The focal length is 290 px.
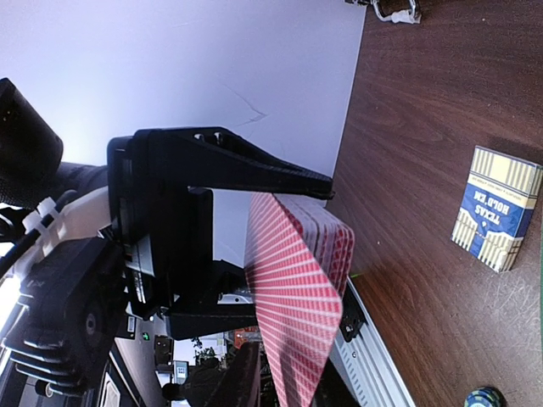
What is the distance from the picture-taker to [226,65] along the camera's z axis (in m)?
0.483

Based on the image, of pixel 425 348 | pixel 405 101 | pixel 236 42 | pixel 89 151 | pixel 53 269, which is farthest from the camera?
pixel 89 151

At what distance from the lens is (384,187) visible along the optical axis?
15.22 inches

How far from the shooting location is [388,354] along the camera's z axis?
339 mm

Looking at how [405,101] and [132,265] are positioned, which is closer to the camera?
[132,265]

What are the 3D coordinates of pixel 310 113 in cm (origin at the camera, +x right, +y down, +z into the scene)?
(6.7, -17.2, 54.4)

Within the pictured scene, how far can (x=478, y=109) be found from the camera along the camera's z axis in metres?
0.220

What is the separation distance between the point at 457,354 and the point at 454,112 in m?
0.251

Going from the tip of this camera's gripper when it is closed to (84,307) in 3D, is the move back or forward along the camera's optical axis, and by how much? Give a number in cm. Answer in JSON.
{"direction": "back", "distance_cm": 2.5}

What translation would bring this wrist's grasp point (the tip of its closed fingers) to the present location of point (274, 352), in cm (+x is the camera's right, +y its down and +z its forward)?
(-0.2, 0.6, 1.3)

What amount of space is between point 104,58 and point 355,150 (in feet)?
1.622

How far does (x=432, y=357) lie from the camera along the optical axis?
257 millimetres

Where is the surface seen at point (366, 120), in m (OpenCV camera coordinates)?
(0.146, -0.129, 0.435)

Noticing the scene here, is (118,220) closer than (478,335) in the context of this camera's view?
Yes

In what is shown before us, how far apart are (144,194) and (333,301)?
0.301 feet

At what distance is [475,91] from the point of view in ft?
0.722

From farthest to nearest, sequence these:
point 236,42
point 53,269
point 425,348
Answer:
point 236,42
point 425,348
point 53,269

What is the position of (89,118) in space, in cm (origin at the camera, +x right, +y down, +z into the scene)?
(-37.8, -16.8, 48.5)

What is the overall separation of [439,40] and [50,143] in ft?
1.246

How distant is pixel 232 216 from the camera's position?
2.141ft

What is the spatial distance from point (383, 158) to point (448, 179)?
0.132 m

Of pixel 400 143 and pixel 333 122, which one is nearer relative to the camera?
pixel 400 143

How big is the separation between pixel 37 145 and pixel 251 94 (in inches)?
17.35

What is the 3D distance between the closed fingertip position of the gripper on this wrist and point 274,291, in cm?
2.6

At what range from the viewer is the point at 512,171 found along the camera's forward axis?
0.554 feet

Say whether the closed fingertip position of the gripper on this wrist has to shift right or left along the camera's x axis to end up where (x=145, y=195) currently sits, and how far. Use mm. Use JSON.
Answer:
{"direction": "left", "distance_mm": 58}

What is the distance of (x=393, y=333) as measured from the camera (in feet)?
1.099
